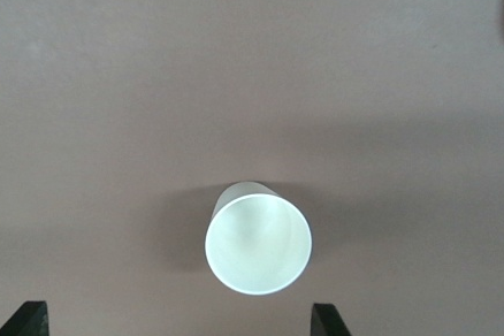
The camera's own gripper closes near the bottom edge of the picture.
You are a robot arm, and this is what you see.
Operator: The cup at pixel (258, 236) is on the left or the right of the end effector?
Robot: Right, I think.
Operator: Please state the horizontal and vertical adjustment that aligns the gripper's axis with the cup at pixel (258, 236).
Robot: Go 0.056 m to the right and 0.030 m down.
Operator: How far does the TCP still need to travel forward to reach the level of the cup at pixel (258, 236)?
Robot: Something like 0.239 m.
